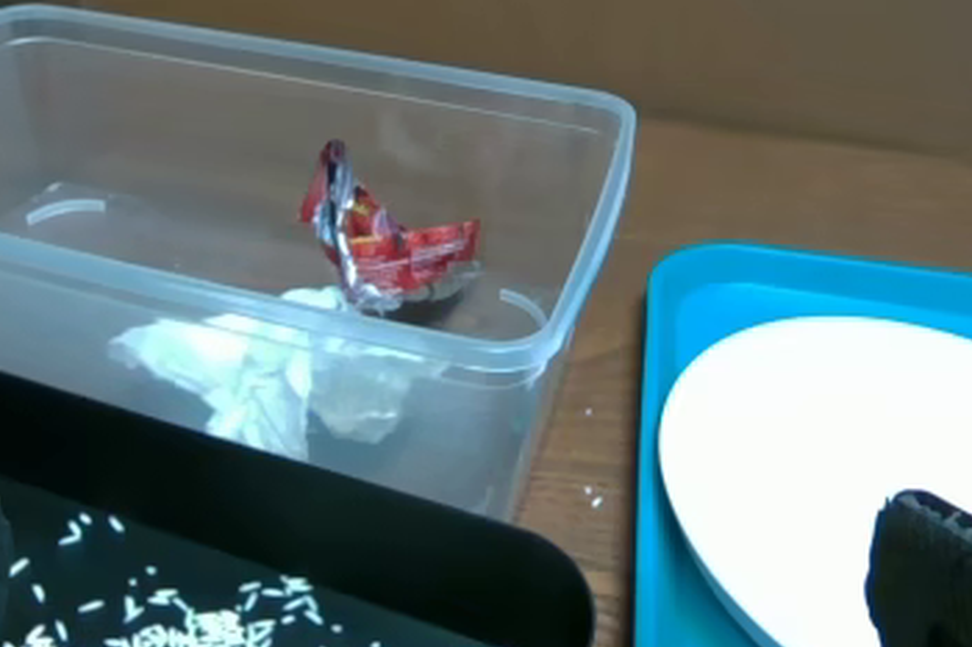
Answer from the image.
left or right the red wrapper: left
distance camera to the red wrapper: 34.3 cm
